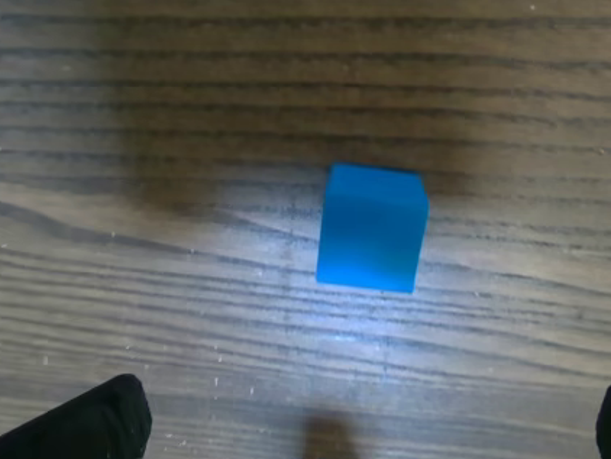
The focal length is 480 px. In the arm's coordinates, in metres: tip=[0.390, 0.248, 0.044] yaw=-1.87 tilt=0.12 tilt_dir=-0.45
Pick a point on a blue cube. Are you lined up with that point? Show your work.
Blue cube: pixel (372, 230)
Going straight down, the gripper lands at: (371, 283)
Offset right in the picture ≈ 0.000 m
Offset up in the picture ≈ 0.027 m
Picture right, in the arm's axes = (cos(yaw), sin(yaw)) = (cos(-1.87), sin(-1.87)) = (-0.295, -0.956)
Picture up, in the arm's axes = (-sin(yaw), cos(yaw)) = (0.956, -0.295)
Move = offset right × picture right + offset up × picture up = 0.000 × (-0.295, -0.956) + 0.027 × (0.956, -0.295) = (0.026, -0.008) m
Target = tip + move = (0.390, 0.248) + (0.026, -0.008) = (0.416, 0.240) m
Length of the move = √(0.026² + (-0.008)²) = 0.027 m
Lined up (within 0.02 m)? 0.027 ≥ 0.02, so no
